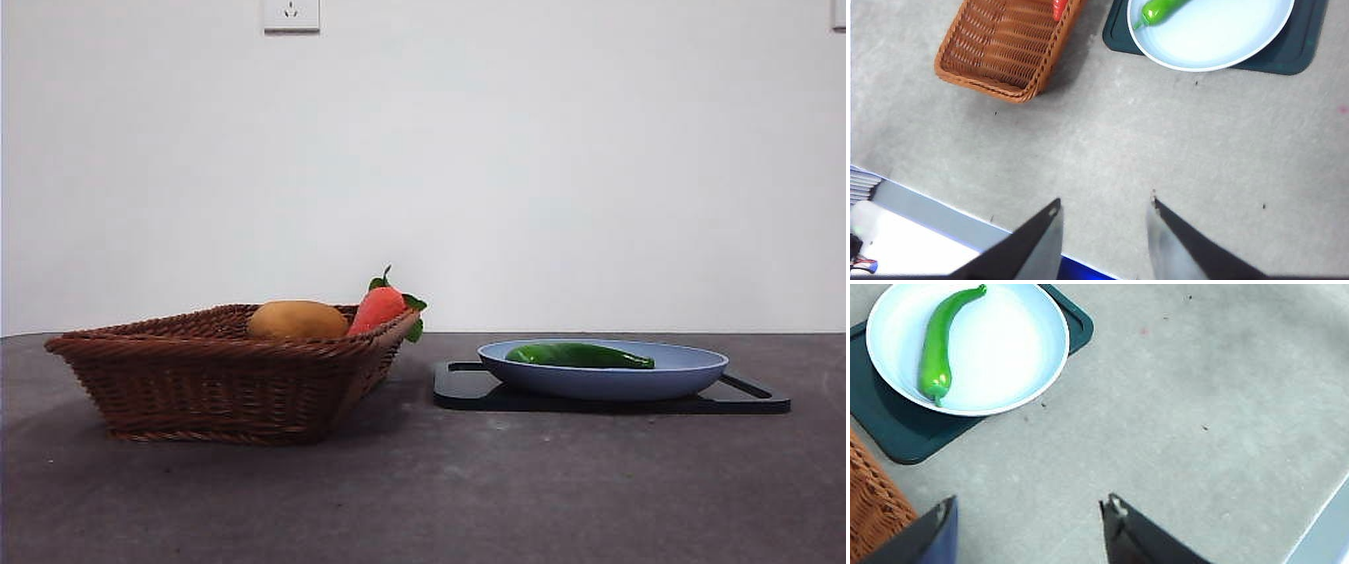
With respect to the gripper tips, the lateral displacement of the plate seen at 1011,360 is 0.023 m to the left.
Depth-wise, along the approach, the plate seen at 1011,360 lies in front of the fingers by 0.422 m.
